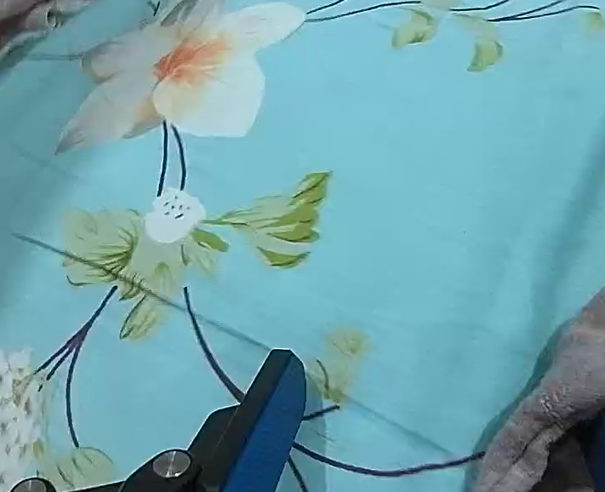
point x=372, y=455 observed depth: 110 mm
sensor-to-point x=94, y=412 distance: 126 mm
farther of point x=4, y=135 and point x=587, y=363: Point x=4, y=135
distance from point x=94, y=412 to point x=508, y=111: 152 mm
